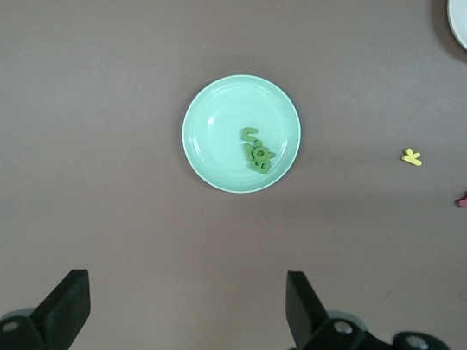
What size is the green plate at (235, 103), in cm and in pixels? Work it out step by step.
Real size ≈ 19.9 cm
Opposite edges: (182, 133), (300, 133)
Size in the image = 300 − 182 = 118 px
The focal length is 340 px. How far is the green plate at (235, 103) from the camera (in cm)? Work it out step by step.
Depth = focal length × real size / size in the image = 340 × 19.9 / 118 = 57.3 cm
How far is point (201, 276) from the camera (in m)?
0.628
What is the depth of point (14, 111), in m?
0.595
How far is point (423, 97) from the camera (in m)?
0.578
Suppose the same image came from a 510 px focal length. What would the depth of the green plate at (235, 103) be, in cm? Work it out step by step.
Depth = focal length × real size / size in the image = 510 × 19.9 / 118 = 86.0 cm
